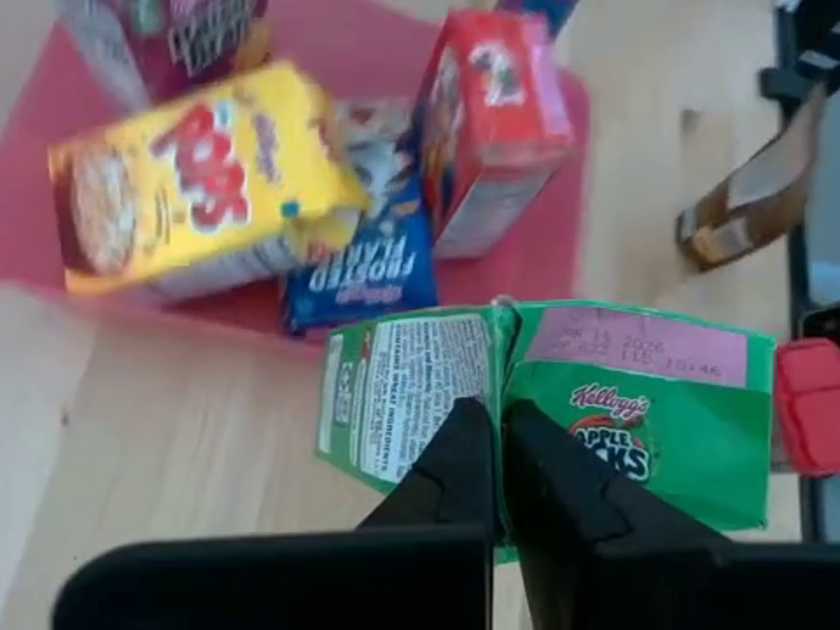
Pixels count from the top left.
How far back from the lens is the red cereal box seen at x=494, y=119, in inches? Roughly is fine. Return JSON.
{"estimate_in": 9}

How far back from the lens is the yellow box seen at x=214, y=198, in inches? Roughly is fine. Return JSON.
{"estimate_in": 9}

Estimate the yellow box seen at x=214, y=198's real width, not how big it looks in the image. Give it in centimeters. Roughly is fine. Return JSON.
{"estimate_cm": 8}

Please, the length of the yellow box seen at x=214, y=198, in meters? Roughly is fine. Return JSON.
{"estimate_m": 0.13}

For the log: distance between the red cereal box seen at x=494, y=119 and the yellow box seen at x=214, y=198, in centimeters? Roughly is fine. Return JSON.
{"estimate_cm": 12}

